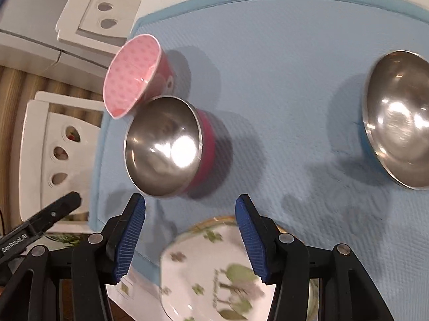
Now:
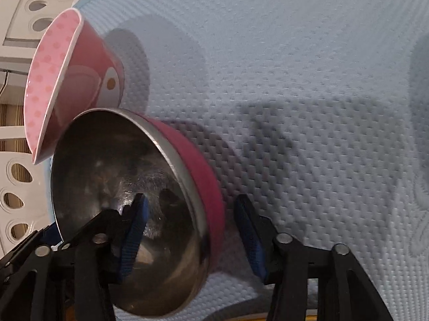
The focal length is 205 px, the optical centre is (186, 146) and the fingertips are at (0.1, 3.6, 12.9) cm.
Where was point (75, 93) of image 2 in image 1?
[154, 86]
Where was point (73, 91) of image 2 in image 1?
[152, 84]
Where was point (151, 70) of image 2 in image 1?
[192, 82]
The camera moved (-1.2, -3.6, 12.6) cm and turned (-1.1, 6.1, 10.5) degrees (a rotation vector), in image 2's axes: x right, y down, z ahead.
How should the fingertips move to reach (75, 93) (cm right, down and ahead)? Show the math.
In image 1: (154, 86)
Lens distortion: too large to triangulate
Depth ≈ 11.2 cm
Right of the camera ≈ -7.0 cm
Down from the camera ≈ -3.3 cm
Offset = (right, down, depth) - fingertips = (-7.0, -3.3, 11.2) - (0.1, 3.6, 12.9) = (-7.1, -6.9, -1.7) cm
Would closing now pinch that exact spot? no
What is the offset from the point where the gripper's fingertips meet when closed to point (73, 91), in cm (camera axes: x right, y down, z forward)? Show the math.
In image 1: (152, 84)
Lens distortion: too large to triangulate
Depth ≈ 11.0 cm
Right of the camera ≈ -7.0 cm
Down from the camera ≈ -3.4 cm
Offset = (right, down, depth) - fingertips = (-7.0, -3.4, 11.0) - (0.1, 3.6, 12.9) = (-7.1, -7.0, -1.9) cm
Would closing now pinch that exact spot? no
